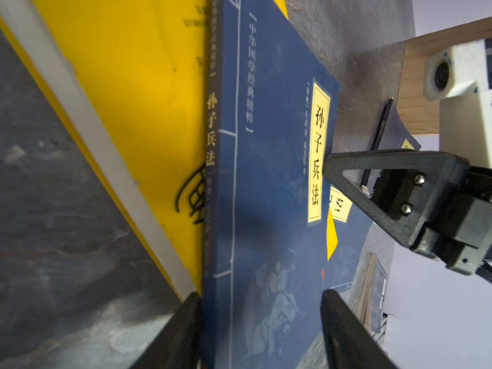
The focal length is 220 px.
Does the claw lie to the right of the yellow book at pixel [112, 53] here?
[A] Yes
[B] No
A
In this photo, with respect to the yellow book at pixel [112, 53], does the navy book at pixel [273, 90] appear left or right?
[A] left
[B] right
B
